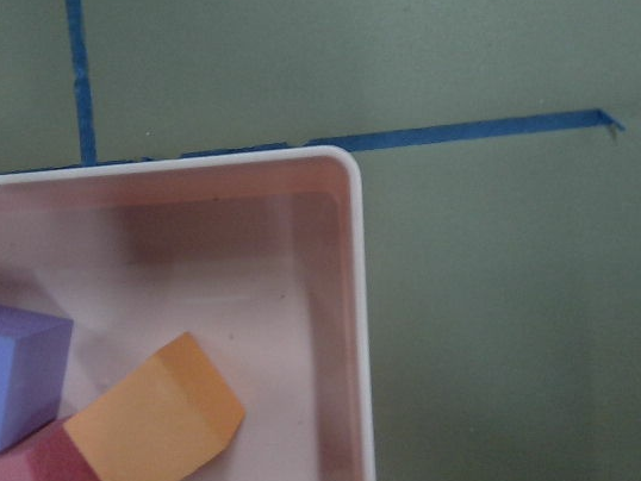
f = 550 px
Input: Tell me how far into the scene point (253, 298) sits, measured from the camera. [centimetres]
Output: Close to 34 centimetres.
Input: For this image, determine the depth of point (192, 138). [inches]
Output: 13 inches, roughly.
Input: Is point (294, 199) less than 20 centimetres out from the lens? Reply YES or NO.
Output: NO
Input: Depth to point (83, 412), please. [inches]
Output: About 11 inches from the camera.
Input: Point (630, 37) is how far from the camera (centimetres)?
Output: Maybe 32 centimetres.
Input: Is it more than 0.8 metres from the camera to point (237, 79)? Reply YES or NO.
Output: NO
